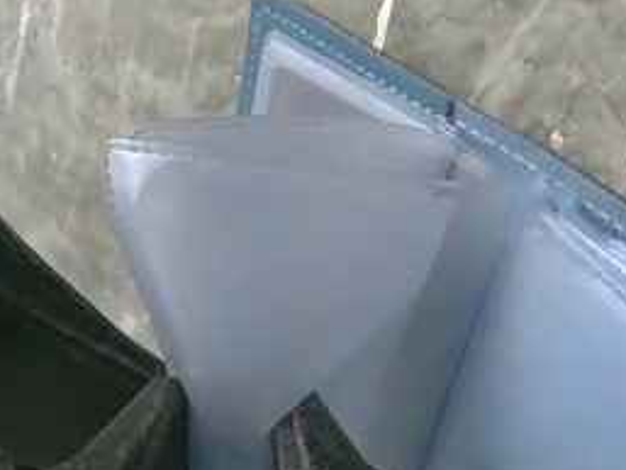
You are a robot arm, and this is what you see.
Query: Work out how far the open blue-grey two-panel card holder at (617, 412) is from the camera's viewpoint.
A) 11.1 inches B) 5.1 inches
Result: B
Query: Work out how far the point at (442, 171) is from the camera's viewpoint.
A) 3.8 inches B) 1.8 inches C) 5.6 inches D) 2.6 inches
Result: C
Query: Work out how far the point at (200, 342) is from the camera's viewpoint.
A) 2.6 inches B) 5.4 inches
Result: B
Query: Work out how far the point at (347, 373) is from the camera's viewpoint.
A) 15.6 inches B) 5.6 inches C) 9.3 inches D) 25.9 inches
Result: B
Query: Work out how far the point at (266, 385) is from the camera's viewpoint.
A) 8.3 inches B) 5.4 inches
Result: B
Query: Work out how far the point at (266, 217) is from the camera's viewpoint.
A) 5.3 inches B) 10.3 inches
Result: A
